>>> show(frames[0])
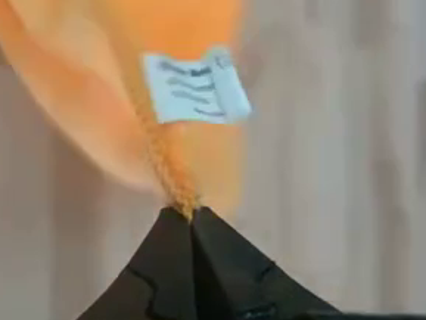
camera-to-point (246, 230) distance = 382 millimeters
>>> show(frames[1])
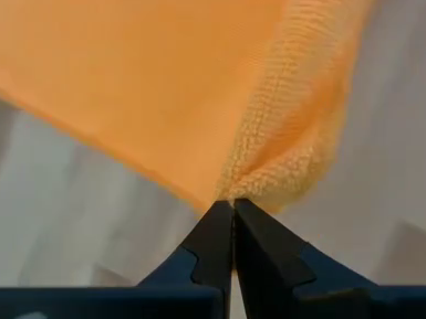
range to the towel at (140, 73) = 236 millimeters
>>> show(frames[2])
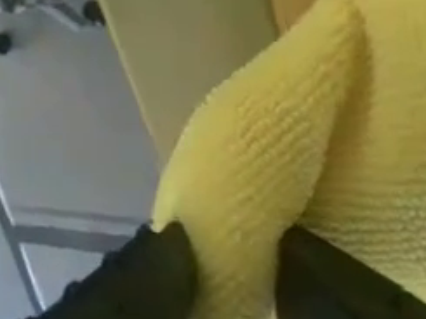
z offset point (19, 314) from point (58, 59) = 601 millimeters
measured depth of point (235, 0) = 161 millimeters
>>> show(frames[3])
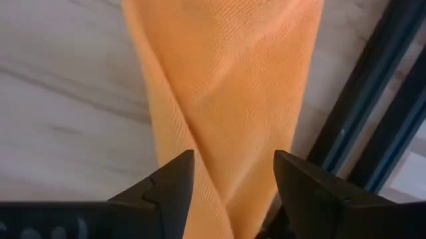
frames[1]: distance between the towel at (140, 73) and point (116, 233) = 111 millimeters
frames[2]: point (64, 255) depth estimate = 1683 millimeters
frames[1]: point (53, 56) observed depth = 237 millimeters
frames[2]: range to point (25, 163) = 1593 millimeters
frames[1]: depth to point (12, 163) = 246 millimeters
